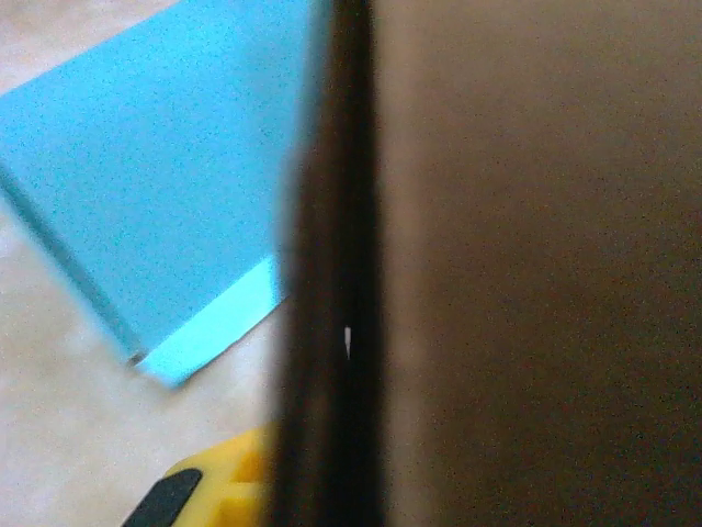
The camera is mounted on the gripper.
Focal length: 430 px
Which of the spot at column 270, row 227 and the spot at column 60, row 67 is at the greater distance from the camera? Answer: the spot at column 60, row 67
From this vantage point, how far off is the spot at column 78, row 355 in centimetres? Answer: 15.9cm
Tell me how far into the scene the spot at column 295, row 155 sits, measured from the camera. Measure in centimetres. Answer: 16.3cm
